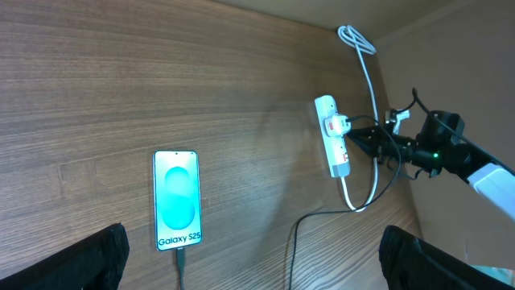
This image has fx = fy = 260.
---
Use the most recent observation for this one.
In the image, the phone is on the left.
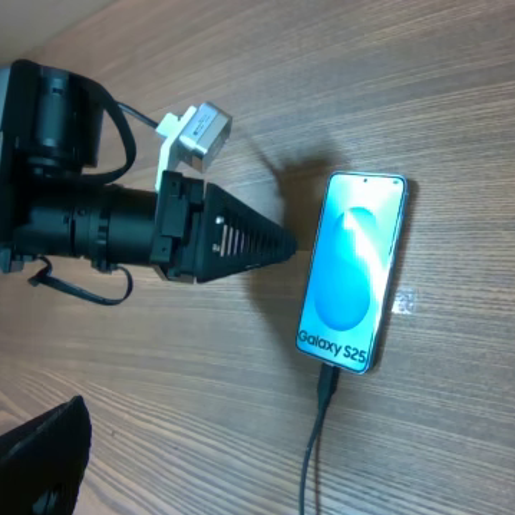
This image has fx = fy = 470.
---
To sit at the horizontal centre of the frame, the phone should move left.
